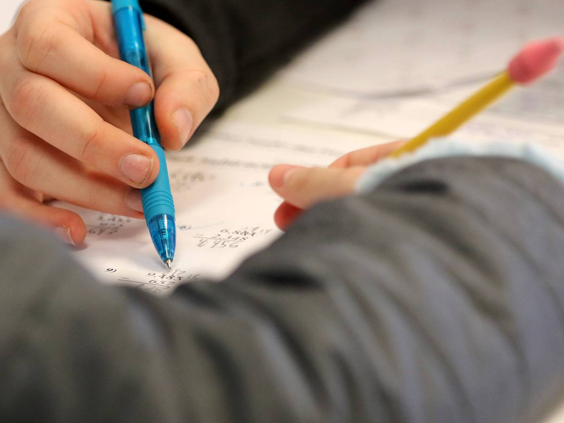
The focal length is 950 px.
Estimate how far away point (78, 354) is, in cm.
27.1
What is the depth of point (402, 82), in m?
0.56
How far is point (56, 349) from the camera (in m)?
0.27
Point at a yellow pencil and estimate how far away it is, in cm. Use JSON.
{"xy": [494, 90], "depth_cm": 32.8}
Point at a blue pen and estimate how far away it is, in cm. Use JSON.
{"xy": [146, 121], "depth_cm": 45.4}
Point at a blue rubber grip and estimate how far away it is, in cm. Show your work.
Pixel: (158, 191)
Edge pixels: (147, 224), (161, 147)
Size in the image = sqrt((161 - 147)**2 + (224 - 147)**2) = 78 px
Physical size ~ 3.5 cm
Depth = focal length * physical size / size in the image = 950 * 3.5 / 78 = 42.6 cm
